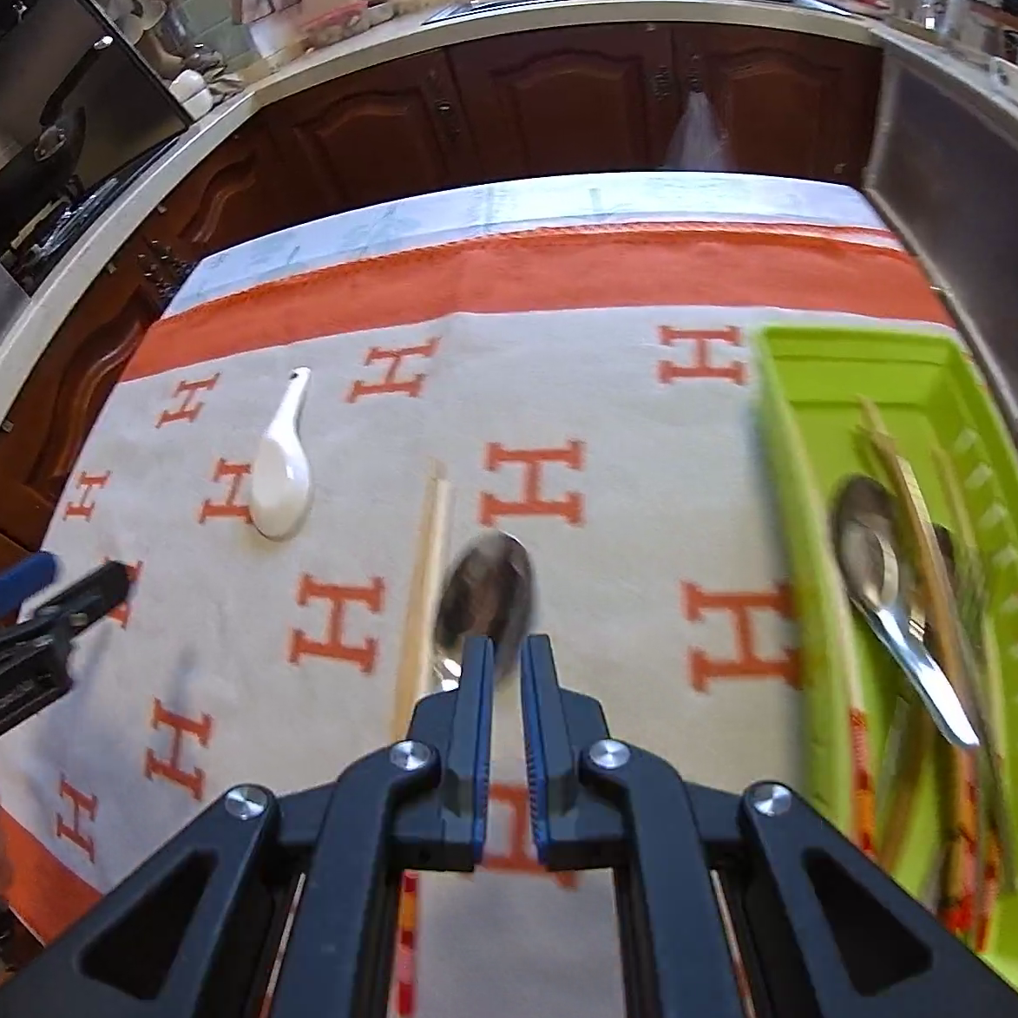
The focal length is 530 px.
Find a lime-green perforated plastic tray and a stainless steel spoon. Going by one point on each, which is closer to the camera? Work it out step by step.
Lime-green perforated plastic tray: at (789, 436), depth ≈ 17.5 cm
Stainless steel spoon: at (485, 596), depth ≈ 19.8 cm
Depths: 17.5 < 19.8
Answer: lime-green perforated plastic tray
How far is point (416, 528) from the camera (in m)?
0.243
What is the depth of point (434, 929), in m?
0.156
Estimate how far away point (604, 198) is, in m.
0.361
